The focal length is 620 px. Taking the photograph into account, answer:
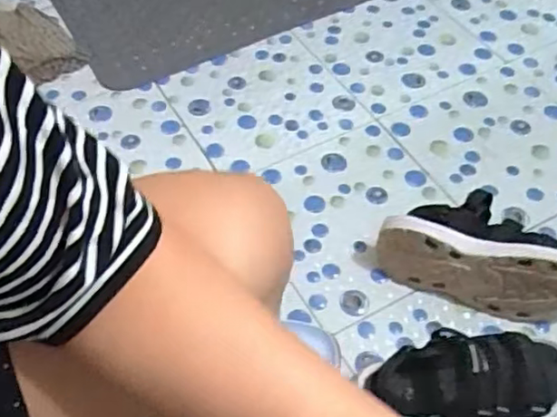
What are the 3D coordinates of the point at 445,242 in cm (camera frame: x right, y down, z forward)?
(21.9, 4.5, 84.1)

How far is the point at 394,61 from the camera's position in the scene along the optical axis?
3.915 ft

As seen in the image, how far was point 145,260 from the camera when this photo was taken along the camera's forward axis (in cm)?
27.1

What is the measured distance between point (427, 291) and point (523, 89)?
1.634 feet

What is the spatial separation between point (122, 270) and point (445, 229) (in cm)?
65.3

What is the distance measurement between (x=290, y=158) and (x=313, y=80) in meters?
0.193

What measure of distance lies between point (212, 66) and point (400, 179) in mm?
409

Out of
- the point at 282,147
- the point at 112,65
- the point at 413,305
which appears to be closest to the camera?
the point at 413,305

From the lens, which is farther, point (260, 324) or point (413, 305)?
point (413, 305)

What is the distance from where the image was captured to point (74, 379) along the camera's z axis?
350 mm

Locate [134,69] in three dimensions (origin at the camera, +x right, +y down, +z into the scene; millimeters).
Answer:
(-275, -267, 1163)

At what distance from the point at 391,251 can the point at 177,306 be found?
635 mm

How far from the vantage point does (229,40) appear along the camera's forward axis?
46.81 inches

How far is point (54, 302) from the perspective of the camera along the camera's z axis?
0.848 feet

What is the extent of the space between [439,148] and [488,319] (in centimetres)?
31.2

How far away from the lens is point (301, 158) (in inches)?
40.41

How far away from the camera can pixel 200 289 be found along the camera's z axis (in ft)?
0.913

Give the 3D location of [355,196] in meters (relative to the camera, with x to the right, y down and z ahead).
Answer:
(0.119, -0.019, 0.985)

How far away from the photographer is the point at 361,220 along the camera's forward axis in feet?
3.134

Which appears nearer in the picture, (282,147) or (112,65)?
(282,147)

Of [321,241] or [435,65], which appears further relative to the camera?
[435,65]

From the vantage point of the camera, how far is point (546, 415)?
0.763 metres

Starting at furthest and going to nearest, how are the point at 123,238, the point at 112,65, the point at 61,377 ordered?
the point at 112,65, the point at 61,377, the point at 123,238
